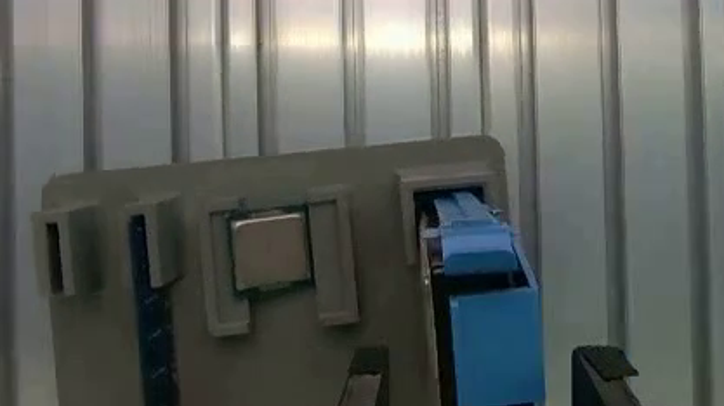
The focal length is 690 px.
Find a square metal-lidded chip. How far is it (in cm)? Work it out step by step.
Pixel: (268, 240)
Opposite edges: (233, 254), (306, 247)
Size in the image = sqrt((306 - 233)^2 + (254 - 247)^2) = 73 px
Physical size: about 3.1 cm
Distance = focal length * physical size / size in the image = 690 * 3.1 / 73 = 29.3 cm
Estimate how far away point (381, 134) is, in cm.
31.7
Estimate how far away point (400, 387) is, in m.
0.306
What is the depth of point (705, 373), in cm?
32.3
